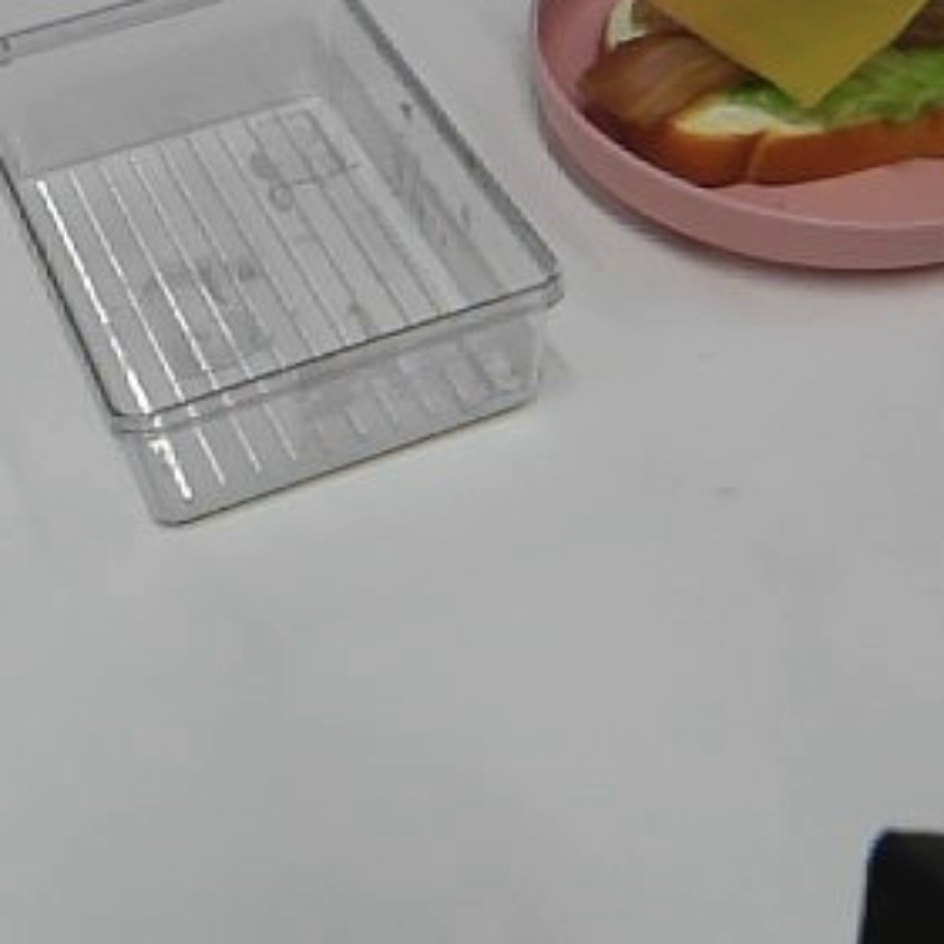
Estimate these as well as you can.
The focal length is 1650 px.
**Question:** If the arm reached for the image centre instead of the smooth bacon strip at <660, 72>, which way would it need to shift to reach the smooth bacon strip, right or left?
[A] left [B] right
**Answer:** [B] right

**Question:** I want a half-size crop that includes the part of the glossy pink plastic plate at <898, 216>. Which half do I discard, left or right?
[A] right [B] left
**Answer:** [B] left

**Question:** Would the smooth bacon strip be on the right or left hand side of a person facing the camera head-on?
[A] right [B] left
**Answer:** [B] left

